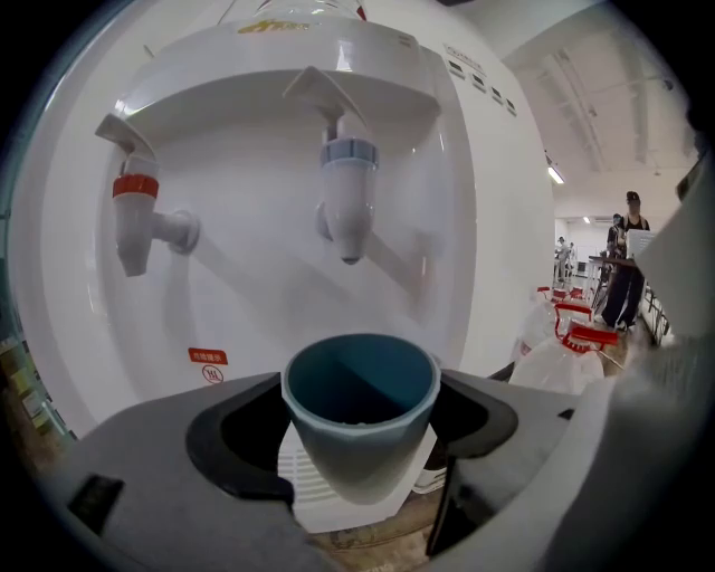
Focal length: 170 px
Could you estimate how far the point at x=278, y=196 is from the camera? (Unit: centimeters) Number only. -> 9.6
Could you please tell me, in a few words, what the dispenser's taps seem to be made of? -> Mostly white plastic
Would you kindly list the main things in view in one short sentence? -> A water dispenser with two taps, a cup held in a gripper, clear bottles with red handles, and people in the background are in view.
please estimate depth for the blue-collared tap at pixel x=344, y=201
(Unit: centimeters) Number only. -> 6.1
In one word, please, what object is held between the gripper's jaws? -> Cup
